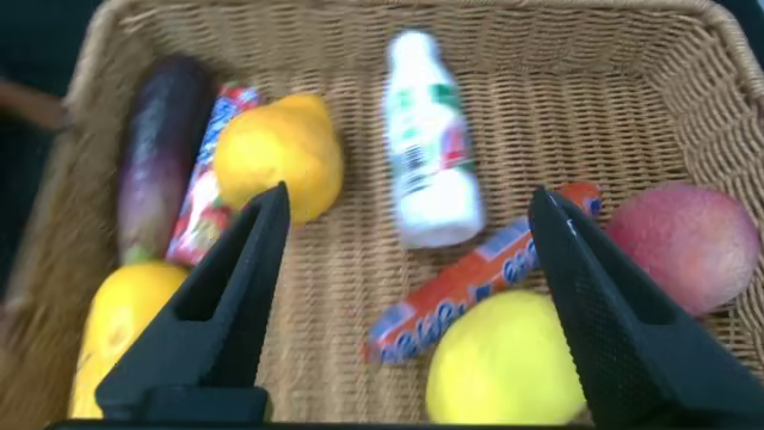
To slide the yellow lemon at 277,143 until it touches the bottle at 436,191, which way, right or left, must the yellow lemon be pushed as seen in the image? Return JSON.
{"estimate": "right"}
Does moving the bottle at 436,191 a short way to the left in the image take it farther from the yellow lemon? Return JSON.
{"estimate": "no"}
